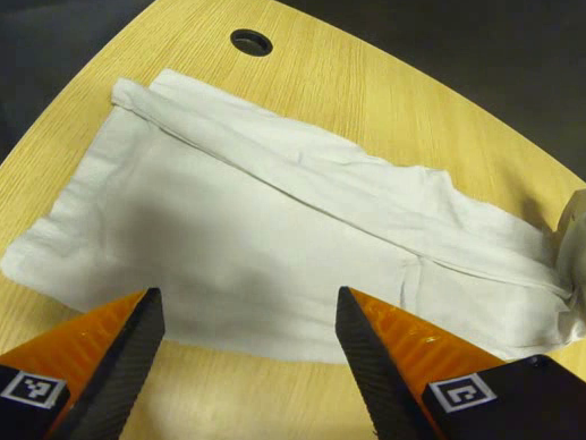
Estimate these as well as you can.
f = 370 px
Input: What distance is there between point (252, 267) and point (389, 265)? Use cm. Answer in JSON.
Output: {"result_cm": 14.5}
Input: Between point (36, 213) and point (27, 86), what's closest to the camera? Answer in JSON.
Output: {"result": "point (36, 213)"}
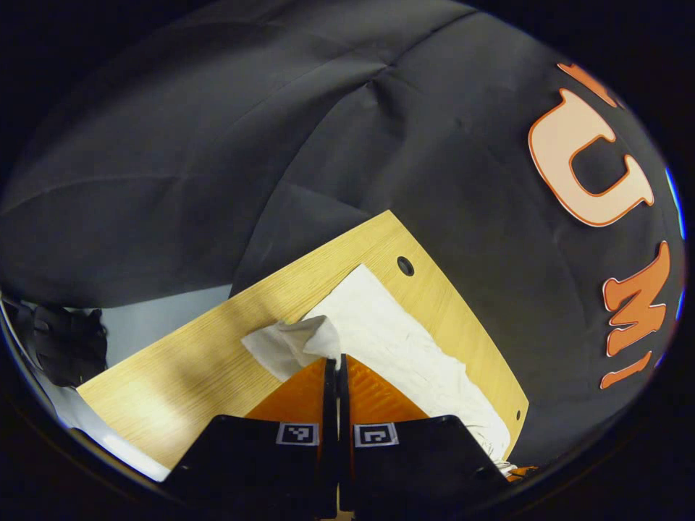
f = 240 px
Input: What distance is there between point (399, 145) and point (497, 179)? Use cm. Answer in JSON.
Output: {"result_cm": 23.2}
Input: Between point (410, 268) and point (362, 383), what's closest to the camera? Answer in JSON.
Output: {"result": "point (362, 383)"}
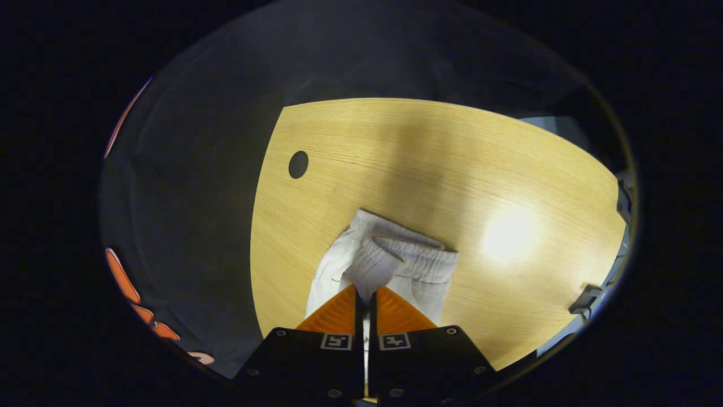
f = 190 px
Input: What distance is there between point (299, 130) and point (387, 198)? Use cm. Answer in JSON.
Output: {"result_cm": 23.5}
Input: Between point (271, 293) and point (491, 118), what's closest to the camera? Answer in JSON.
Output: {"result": "point (491, 118)"}
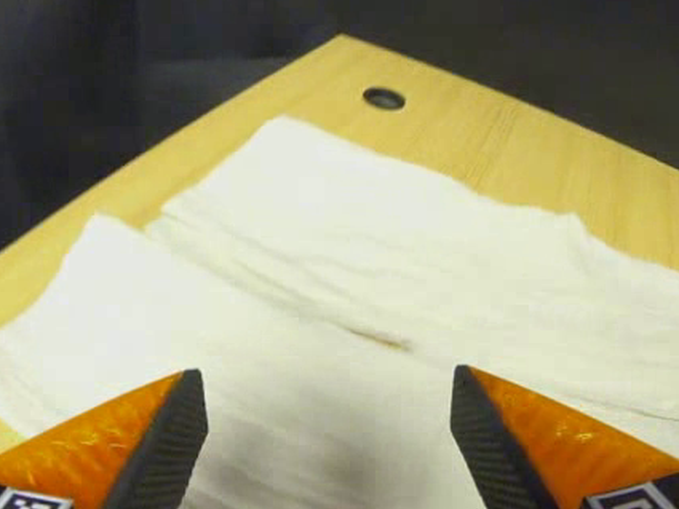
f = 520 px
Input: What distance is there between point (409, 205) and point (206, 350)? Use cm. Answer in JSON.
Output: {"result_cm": 25.9}
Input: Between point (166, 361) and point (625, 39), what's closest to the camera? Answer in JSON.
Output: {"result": "point (166, 361)"}
